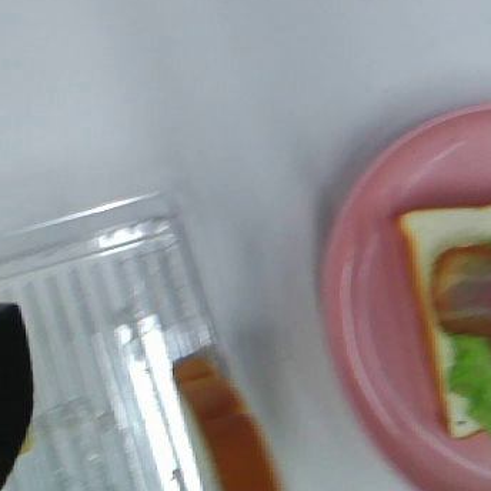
Along the tool axis, the plate seen at (368, 283) sits beyond the tool tip by 20.9 cm.
The side of the gripper that the plate seen at (368, 283) is on is the right.
To be in line with the tray seen at (99, 310), the fingertips should slide 9.4 cm left.
The distance between the lens and the tray seen at (99, 310) is 35.0 cm.
